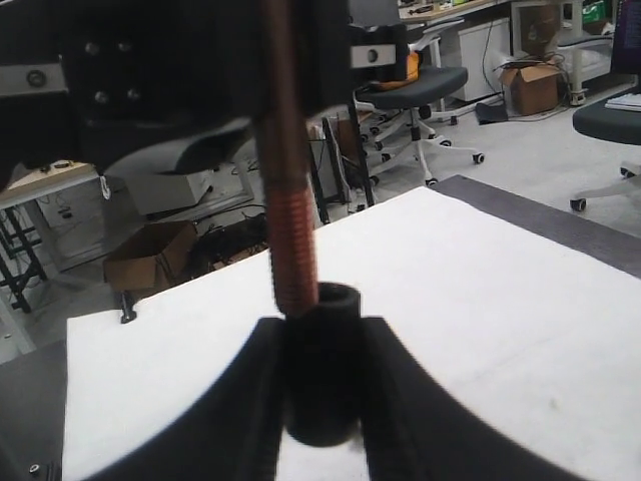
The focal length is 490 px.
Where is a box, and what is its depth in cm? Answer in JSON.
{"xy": [147, 265], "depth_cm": 205.0}
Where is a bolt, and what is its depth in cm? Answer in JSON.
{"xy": [101, 97], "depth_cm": 12.7}
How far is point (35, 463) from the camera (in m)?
0.484
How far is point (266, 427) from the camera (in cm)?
8.6
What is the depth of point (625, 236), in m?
0.602
